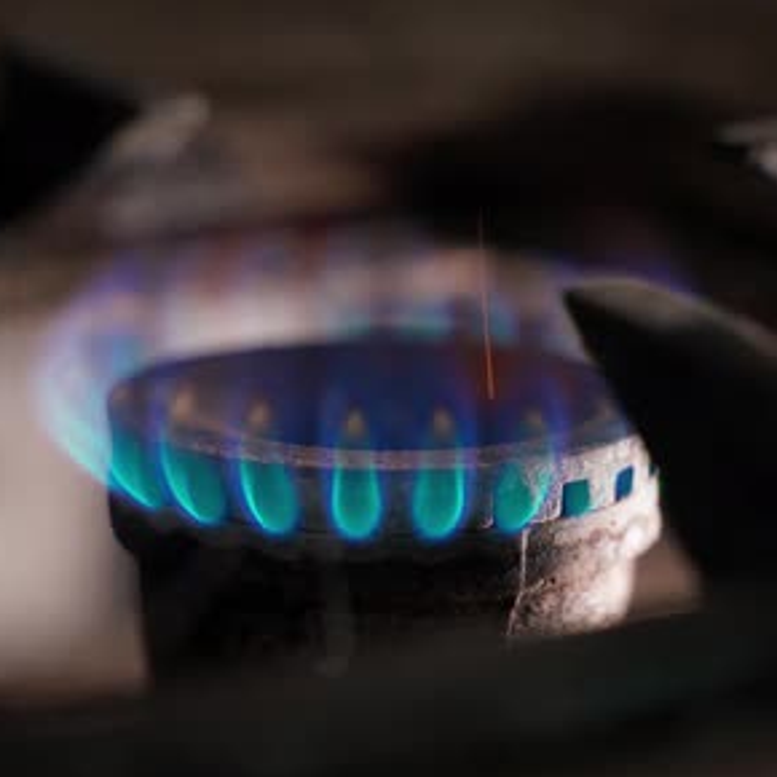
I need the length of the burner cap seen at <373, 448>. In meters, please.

Somewhere around 0.049 meters.

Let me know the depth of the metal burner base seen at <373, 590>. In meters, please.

It's 0.243 meters away.

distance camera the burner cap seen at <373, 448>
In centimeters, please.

Looks like 26.0 centimeters.

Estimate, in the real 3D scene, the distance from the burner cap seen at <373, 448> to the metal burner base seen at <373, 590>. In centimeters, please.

It comes to 2.1 centimeters.

